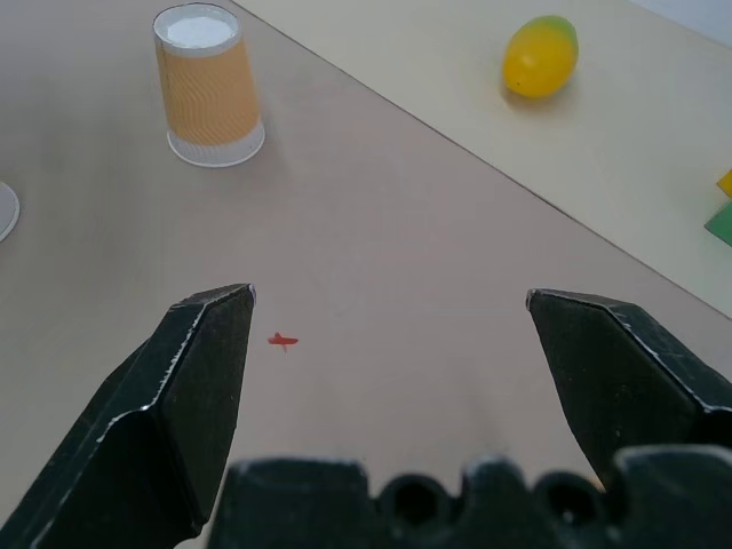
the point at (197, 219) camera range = 306 millimetres.
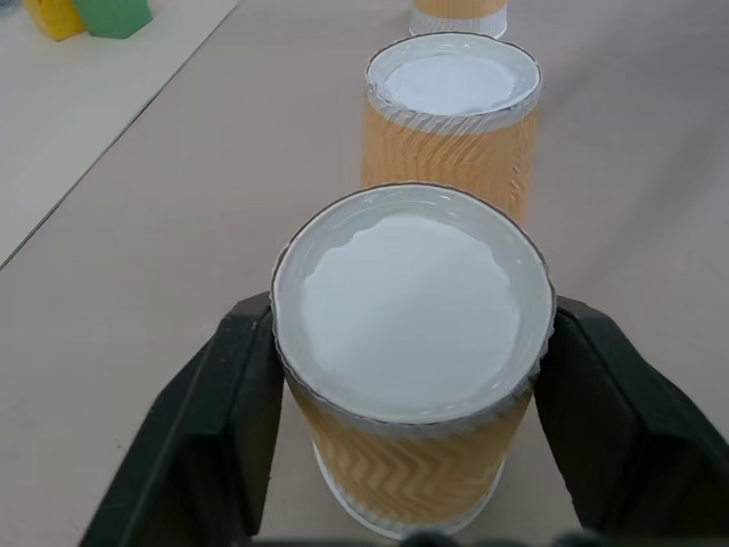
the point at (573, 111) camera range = 258 millimetres.
